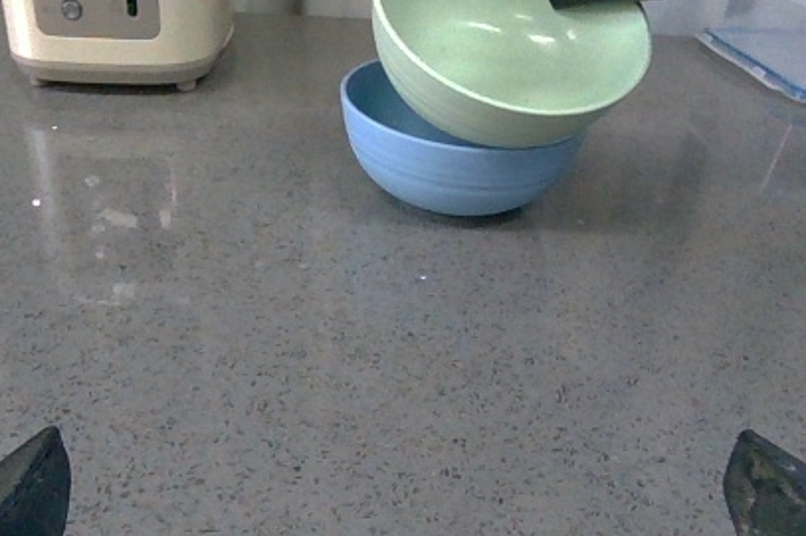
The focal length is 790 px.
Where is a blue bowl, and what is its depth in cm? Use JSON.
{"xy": [432, 171], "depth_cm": 38.7}
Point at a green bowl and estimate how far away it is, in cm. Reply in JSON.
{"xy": [500, 68], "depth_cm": 44.3}
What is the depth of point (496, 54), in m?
0.444
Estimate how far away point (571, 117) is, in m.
0.352
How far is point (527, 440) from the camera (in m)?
0.286
